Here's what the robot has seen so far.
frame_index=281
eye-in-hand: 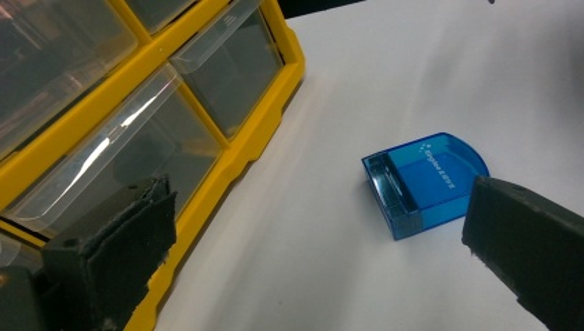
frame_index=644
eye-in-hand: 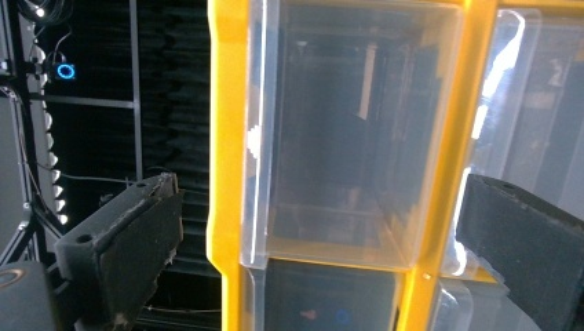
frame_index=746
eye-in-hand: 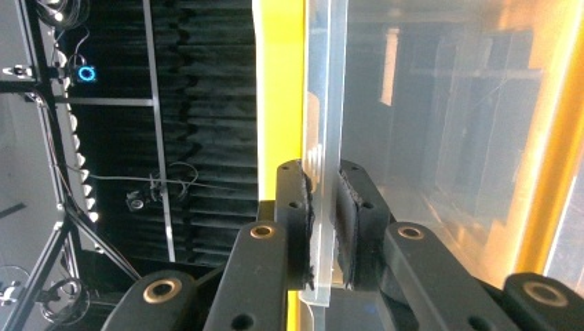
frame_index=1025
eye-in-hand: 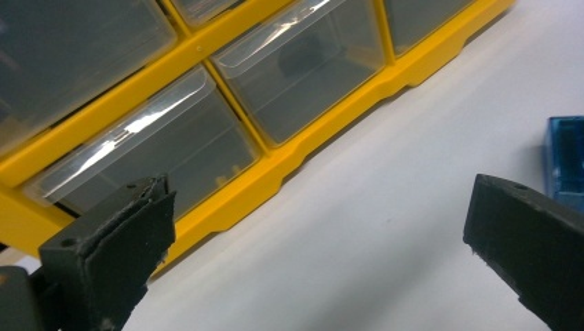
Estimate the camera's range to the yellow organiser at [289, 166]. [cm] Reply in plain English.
Its depth is about 22.3 centimetres.
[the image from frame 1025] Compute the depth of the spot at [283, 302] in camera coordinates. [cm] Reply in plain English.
Depth: 16.9 centimetres.
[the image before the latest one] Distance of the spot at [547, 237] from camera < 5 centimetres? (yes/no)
no
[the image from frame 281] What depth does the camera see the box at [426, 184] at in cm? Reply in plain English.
Roughly 16.1 centimetres.
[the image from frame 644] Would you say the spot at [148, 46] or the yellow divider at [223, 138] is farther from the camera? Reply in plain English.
I think the spot at [148, 46].
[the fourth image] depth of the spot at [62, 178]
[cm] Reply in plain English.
About 15.9 centimetres.
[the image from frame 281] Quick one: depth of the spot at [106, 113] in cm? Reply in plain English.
I'd estimate 16.3 centimetres.
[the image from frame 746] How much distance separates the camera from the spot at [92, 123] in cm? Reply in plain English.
217.3 centimetres or so.
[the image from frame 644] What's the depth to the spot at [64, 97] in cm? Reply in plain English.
Close to 206.7 centimetres.
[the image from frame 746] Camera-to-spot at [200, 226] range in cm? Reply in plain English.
Somewhere near 219.9 centimetres.
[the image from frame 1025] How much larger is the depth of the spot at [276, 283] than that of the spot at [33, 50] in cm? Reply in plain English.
Close to 4.3 centimetres.
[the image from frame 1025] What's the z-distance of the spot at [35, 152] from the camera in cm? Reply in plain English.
Estimated at 15.0 centimetres.
